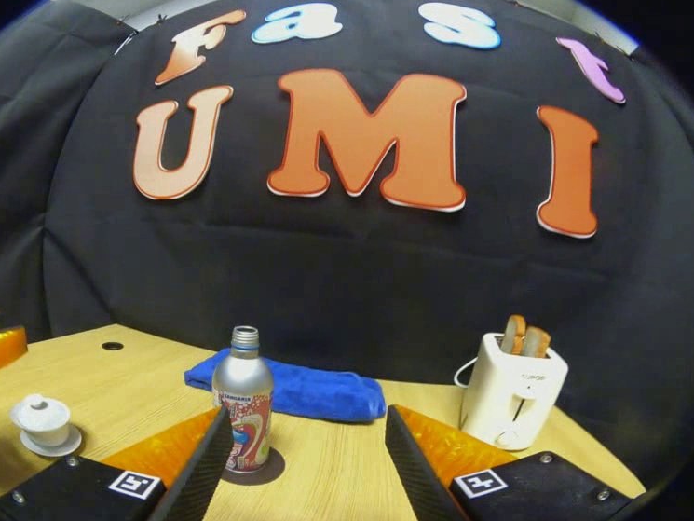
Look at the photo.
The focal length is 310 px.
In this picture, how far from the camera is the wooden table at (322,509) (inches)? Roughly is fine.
about 7 inches
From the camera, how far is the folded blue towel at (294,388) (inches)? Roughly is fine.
about 16 inches
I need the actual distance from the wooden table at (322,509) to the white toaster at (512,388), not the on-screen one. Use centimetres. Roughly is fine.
about 27 centimetres
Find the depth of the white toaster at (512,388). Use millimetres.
about 298 millimetres
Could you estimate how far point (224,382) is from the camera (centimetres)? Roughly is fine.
about 22 centimetres
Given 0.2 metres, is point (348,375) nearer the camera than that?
no
